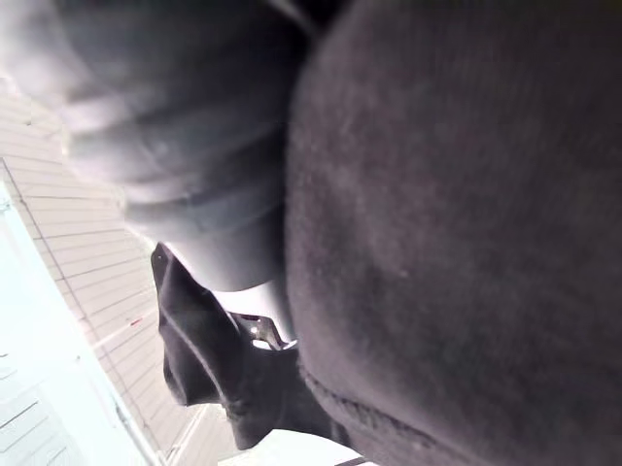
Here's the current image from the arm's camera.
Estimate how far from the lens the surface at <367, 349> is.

60 mm.

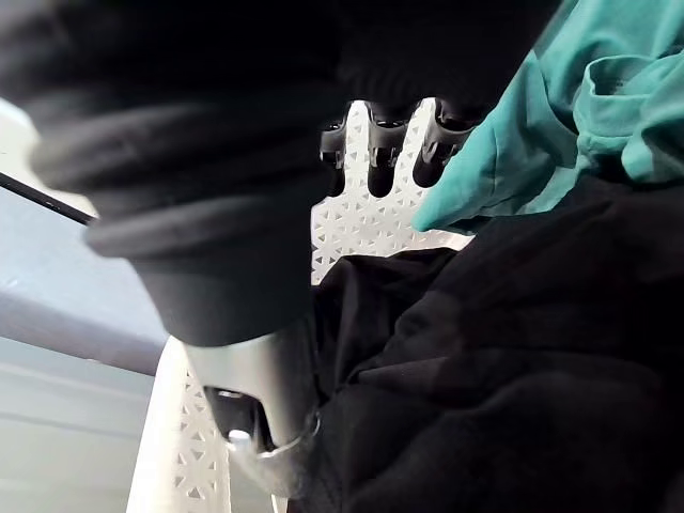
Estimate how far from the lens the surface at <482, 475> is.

79 mm.

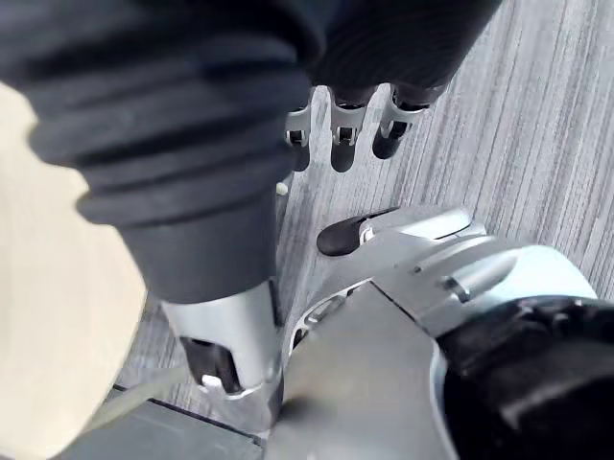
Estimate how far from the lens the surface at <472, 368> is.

82 mm.

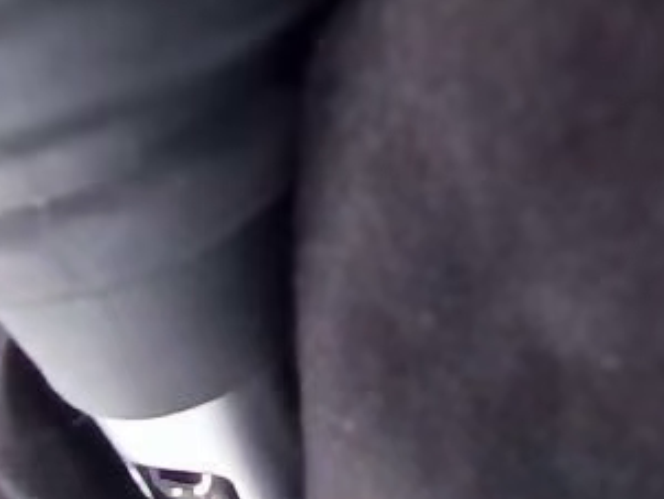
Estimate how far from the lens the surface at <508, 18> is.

48 mm.

